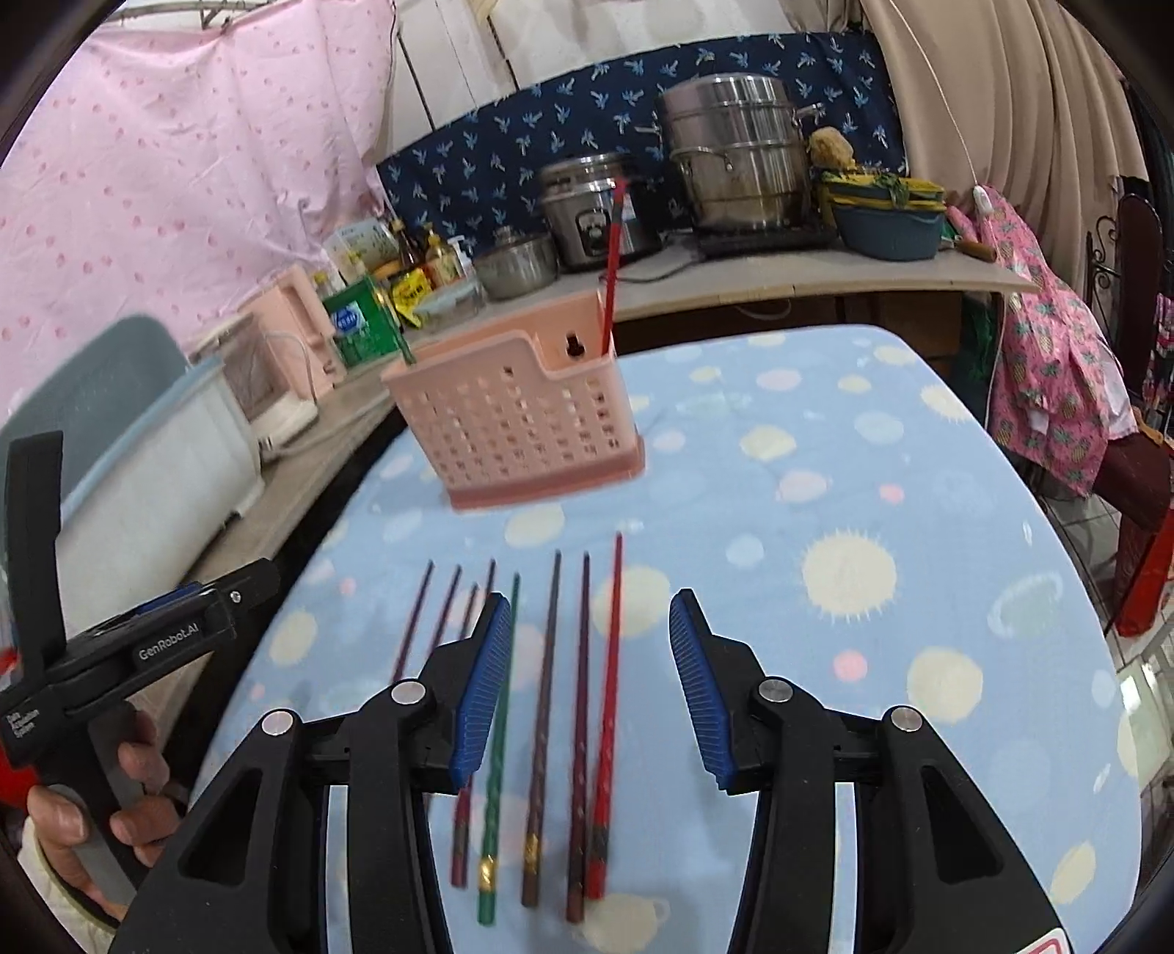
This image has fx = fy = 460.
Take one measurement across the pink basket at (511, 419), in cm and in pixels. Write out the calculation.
Real size ≈ 15.7 cm
Opposite edges: (486, 323), (538, 497)
Size in pixels = √((538 - 486)² + (497 - 323)²) = 182 px
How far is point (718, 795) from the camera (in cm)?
17.5
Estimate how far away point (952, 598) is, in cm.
19.9
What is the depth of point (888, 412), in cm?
33.8
